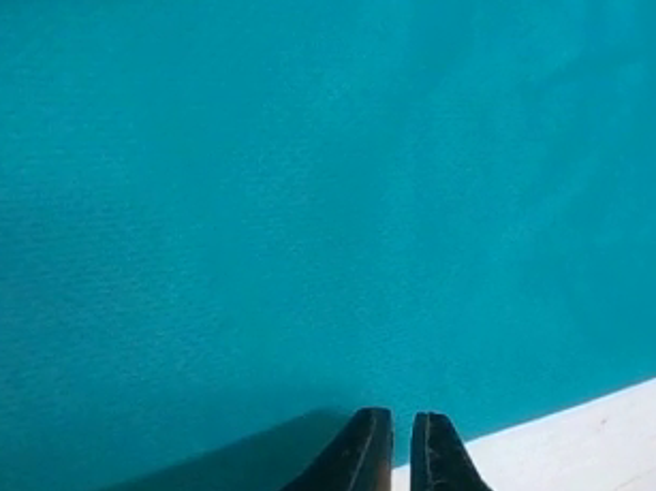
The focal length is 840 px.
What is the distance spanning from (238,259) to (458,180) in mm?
52

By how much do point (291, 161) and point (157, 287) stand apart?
0.100 feet

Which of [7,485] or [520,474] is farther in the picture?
[520,474]

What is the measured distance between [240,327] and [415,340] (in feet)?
0.14

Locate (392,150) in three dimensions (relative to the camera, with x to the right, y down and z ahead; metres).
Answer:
(0.012, -0.017, 0.155)

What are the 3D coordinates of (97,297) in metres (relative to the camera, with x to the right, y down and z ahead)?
(-0.033, 0.008, 0.125)

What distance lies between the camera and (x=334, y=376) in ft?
0.51

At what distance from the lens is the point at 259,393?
0.476 feet

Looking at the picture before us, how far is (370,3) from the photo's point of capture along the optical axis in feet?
0.48

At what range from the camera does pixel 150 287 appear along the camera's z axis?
0.426ft

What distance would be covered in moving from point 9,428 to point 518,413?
0.11 m

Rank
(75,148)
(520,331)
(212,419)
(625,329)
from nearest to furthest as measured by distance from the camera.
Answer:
(75,148) < (212,419) < (520,331) < (625,329)

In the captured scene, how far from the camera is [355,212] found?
152 mm

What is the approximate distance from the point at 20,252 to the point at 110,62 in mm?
28

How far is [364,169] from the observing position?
152 mm

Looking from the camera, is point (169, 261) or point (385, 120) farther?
point (385, 120)

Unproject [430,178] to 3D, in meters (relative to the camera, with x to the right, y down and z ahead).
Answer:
(0.020, -0.013, 0.163)

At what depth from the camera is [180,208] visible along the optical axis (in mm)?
131

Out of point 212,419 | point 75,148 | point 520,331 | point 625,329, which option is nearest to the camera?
point 75,148

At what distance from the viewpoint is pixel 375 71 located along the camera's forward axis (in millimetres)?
150

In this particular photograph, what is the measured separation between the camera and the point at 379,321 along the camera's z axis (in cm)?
15.9

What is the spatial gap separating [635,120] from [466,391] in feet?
0.26

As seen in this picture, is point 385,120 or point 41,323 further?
point 385,120
